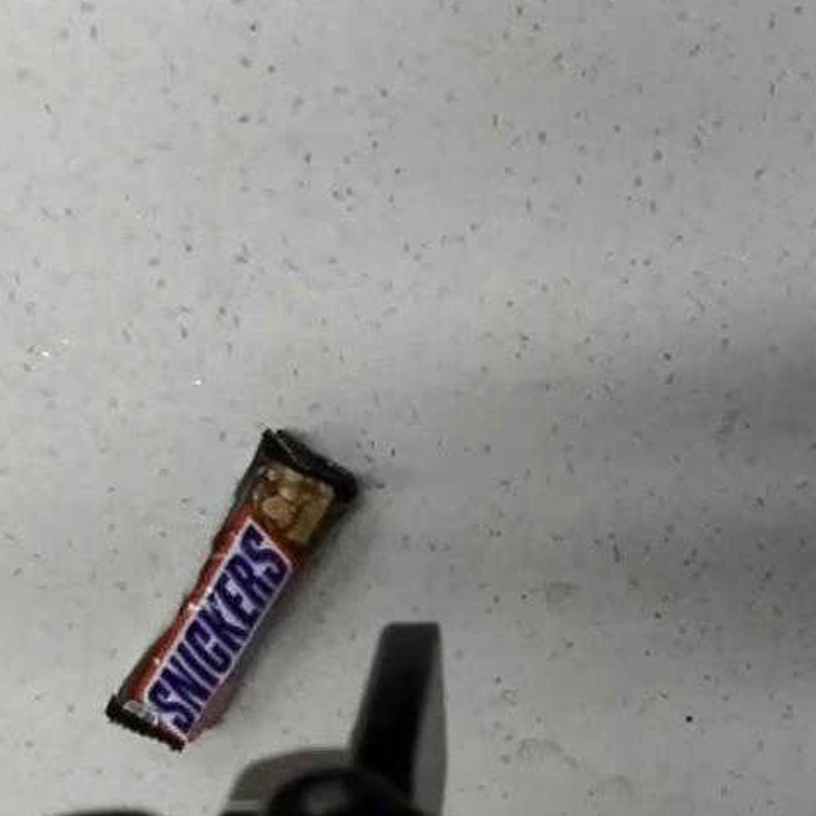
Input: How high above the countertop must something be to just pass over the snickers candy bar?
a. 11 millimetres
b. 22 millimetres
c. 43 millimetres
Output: b.
